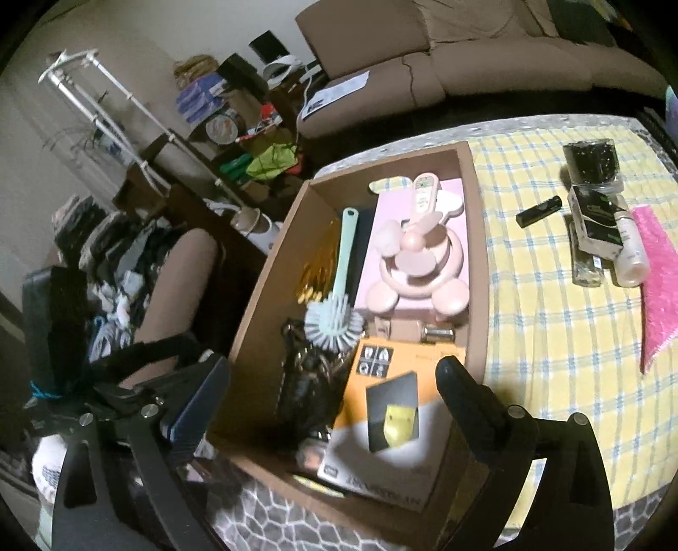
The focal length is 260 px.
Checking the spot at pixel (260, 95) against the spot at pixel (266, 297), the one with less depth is the spot at pixel (266, 297).
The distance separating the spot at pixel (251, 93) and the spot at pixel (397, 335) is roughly 182.4 centimeters.
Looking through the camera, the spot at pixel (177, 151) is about 114.3 centimeters away.
